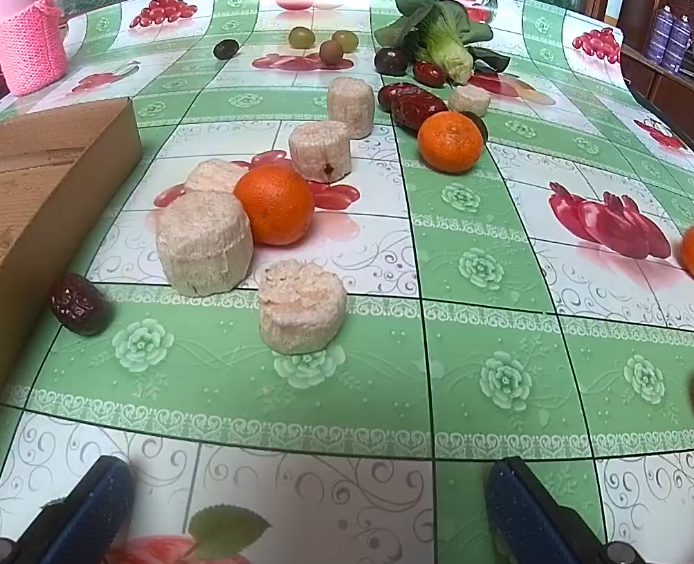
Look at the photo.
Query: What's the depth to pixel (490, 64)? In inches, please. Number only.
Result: 13.7
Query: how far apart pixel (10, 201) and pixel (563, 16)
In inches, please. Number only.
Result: 23.9
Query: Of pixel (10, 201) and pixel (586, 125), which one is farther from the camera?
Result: pixel (586, 125)
